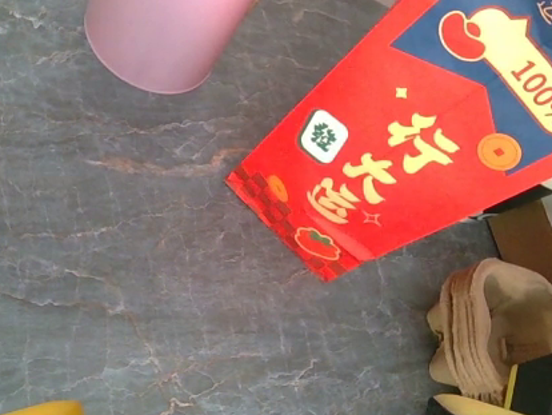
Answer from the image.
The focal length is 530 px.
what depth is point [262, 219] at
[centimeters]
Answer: 39.6 centimeters
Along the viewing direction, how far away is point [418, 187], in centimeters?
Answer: 29.9 centimeters
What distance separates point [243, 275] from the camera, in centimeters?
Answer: 37.0 centimeters
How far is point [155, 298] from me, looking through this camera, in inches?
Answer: 13.0 inches
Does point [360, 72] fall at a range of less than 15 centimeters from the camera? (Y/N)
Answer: N
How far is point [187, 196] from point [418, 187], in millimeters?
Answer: 161 millimeters
